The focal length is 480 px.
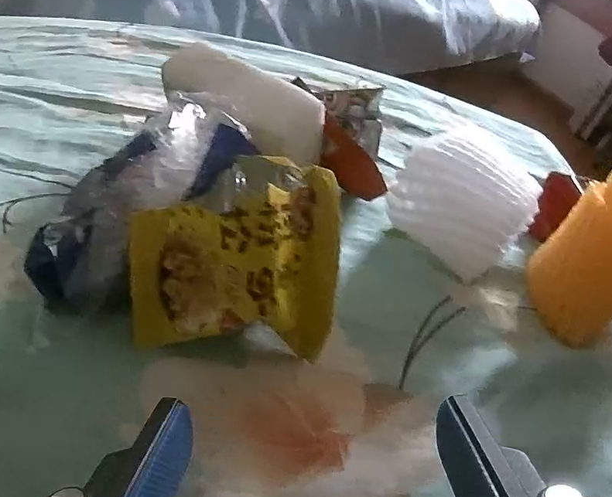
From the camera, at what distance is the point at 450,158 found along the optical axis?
0.201 meters

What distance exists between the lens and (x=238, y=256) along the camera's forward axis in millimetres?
137

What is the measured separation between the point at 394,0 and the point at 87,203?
73.1 cm

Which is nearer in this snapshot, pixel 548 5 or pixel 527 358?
pixel 527 358

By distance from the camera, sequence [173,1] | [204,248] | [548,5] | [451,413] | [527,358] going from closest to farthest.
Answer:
1. [451,413]
2. [204,248]
3. [527,358]
4. [173,1]
5. [548,5]

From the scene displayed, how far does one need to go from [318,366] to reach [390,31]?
0.734m

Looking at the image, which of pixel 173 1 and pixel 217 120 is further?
pixel 173 1

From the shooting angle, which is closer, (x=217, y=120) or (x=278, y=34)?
(x=217, y=120)

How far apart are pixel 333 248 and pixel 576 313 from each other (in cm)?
12.7

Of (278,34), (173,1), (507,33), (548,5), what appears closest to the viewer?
(173,1)

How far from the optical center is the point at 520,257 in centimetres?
25.3

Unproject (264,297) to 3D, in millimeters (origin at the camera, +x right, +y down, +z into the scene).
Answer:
(-12, 14, 138)

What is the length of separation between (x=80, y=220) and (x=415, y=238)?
0.469 ft

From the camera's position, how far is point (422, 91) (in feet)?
1.277

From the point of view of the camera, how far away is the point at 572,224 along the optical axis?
0.675 ft

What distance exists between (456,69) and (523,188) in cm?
110.7

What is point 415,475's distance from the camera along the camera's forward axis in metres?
0.144

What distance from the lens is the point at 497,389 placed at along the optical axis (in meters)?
0.181

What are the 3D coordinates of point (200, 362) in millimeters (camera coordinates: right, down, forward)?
(-36, 38, 154)

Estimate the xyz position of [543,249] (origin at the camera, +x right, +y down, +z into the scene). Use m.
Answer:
(0.121, -0.001, 0.224)

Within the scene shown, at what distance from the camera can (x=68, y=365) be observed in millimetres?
139

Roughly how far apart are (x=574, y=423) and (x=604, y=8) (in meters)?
2.621

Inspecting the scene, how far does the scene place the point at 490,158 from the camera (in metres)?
0.208
